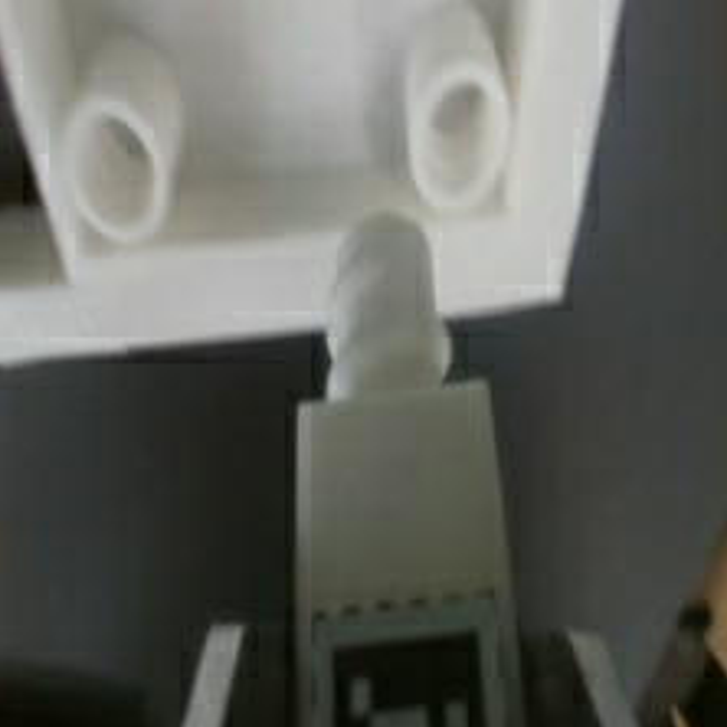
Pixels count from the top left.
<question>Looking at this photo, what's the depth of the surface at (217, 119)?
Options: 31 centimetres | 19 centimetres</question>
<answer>19 centimetres</answer>
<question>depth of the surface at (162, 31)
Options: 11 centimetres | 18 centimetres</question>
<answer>18 centimetres</answer>
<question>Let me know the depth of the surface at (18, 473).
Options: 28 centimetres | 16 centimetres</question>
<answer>28 centimetres</answer>
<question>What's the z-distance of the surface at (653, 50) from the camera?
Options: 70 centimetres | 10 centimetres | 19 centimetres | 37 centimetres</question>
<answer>19 centimetres</answer>
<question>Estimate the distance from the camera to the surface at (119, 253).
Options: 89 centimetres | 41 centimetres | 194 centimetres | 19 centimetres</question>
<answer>19 centimetres</answer>
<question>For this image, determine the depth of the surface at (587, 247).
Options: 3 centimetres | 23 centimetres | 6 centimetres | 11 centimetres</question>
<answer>23 centimetres</answer>
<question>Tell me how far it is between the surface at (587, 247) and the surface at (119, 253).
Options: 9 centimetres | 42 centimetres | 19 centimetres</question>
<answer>19 centimetres</answer>
